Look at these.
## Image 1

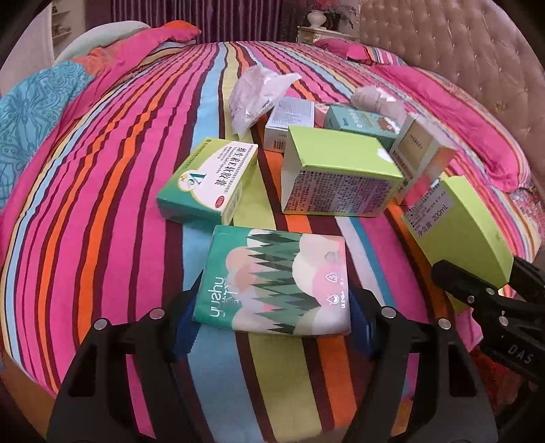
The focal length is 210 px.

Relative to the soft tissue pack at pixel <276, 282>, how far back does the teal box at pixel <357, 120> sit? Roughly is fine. 3 inches behind.
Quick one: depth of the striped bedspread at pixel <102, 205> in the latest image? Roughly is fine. Maybe 6 inches.
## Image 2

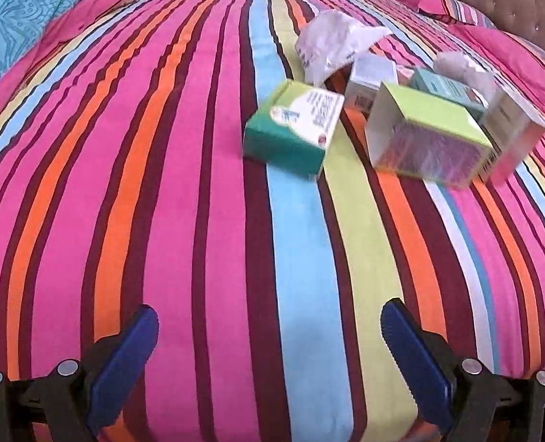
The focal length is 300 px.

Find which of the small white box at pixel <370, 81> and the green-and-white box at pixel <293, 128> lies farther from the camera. I'd go with the small white box.
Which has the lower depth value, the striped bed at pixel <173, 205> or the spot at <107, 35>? Pretty sure it's the striped bed at pixel <173, 205>.
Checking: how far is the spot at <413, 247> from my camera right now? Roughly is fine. Somewhere near 6 inches.
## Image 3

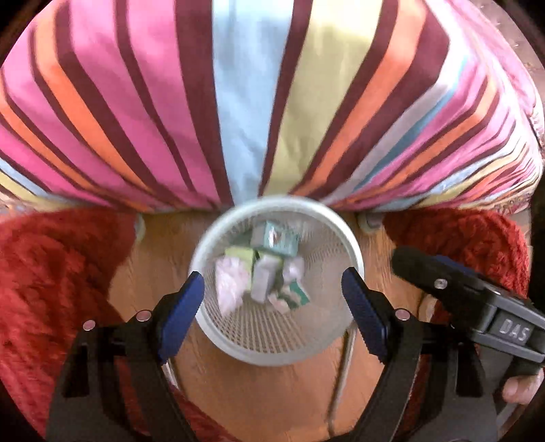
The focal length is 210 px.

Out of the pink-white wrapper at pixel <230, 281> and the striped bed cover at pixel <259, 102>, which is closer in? It's the striped bed cover.
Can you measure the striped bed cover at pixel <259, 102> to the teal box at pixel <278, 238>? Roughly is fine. Looks like 12 inches.
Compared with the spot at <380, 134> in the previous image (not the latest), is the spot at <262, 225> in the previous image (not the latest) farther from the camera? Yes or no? No.
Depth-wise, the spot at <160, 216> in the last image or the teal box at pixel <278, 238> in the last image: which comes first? The teal box at pixel <278, 238> in the last image is nearer the lens.
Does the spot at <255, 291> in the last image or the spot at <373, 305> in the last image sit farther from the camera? The spot at <255, 291> in the last image, it's more distant.
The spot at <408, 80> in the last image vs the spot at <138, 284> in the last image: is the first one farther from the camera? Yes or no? No.
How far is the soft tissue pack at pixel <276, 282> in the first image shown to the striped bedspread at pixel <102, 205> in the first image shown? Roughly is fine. Around 7 inches.
